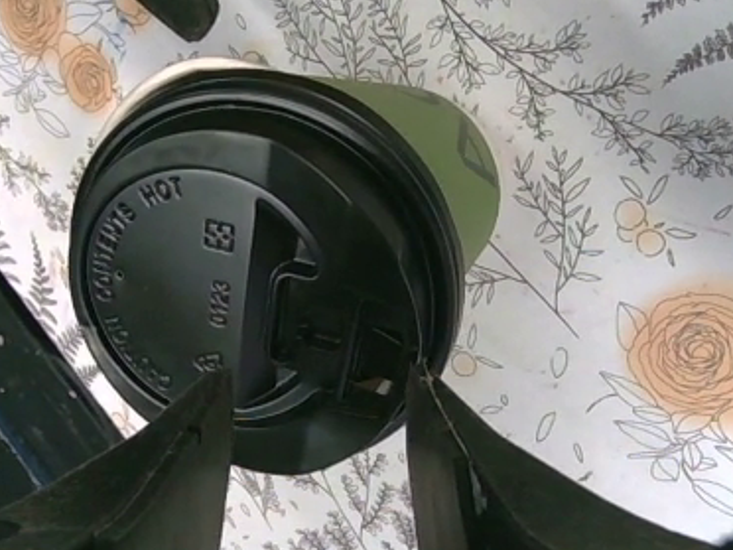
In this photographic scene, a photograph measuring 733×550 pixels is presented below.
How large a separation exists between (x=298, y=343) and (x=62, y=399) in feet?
0.869

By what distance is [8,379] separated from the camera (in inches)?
15.42

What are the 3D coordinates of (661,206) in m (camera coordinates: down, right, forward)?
(-0.020, 0.087, 0.234)

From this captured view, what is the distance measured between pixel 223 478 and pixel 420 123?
111 millimetres

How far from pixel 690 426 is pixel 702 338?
3.0 centimetres

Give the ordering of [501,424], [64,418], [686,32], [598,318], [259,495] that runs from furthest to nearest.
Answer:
[64,418] → [259,495] → [501,424] → [598,318] → [686,32]

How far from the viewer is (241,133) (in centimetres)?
14.2

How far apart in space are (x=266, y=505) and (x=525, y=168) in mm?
185

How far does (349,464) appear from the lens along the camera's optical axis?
0.309 m

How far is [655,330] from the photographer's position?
9.61 inches

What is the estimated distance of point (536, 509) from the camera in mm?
83

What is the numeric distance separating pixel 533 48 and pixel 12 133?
234 mm

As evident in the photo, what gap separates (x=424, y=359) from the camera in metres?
0.155

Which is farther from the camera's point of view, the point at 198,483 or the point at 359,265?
the point at 359,265

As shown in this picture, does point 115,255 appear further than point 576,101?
No

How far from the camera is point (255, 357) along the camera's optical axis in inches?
6.32

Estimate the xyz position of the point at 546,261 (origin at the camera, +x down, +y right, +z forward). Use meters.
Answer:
(-0.004, 0.058, 0.253)

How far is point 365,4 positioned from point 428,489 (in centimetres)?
18.6

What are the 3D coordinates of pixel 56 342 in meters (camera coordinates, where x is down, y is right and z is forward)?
(0.032, -0.150, 0.366)

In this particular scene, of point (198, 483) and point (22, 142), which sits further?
point (22, 142)

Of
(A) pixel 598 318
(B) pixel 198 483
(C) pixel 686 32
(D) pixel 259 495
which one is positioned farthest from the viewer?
(D) pixel 259 495

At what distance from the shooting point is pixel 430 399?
12.6 centimetres

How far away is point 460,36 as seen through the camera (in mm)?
246
